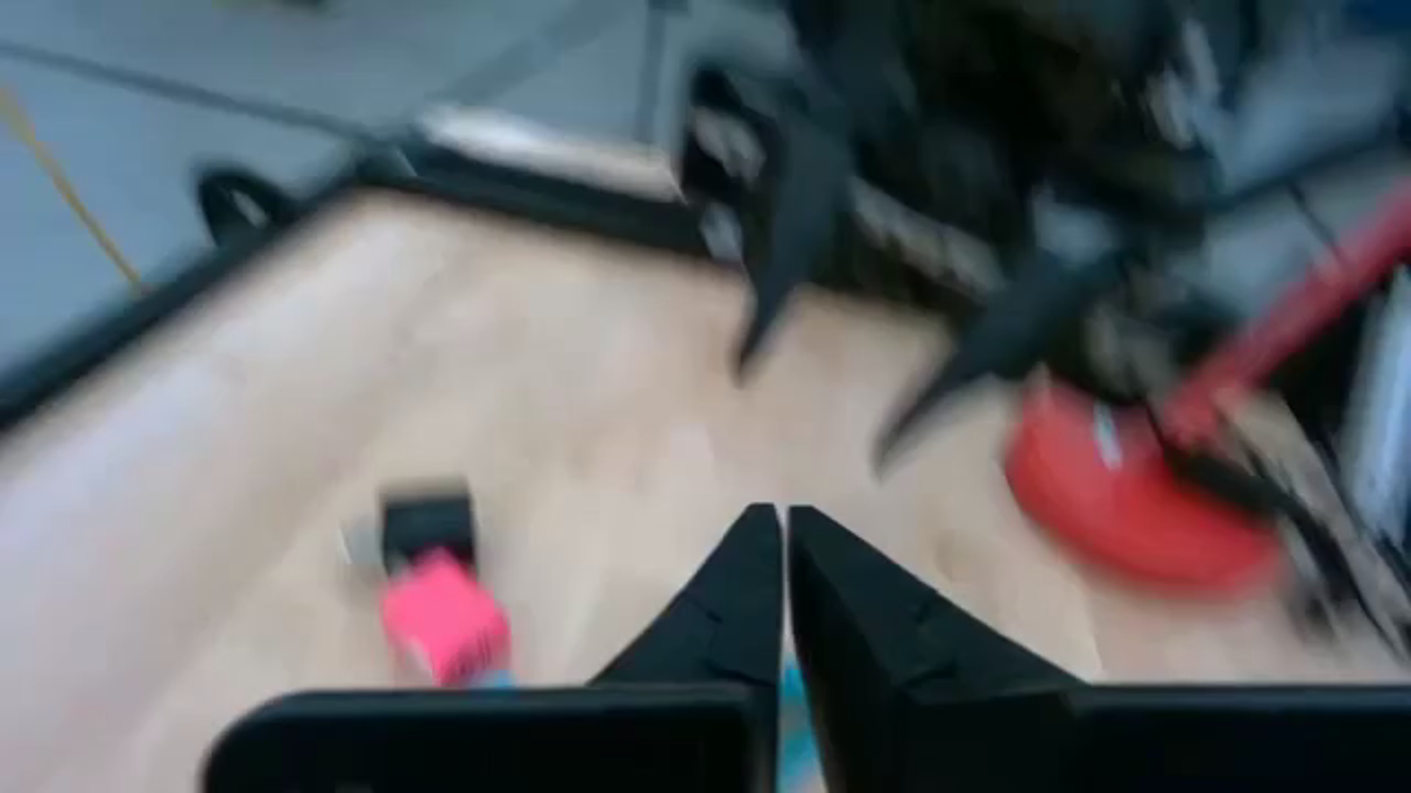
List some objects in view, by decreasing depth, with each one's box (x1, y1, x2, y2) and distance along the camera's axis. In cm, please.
1. red desk lamp: [1005, 189, 1411, 595], 38.6 cm
2. pink cube: [381, 551, 509, 685], 27.1 cm

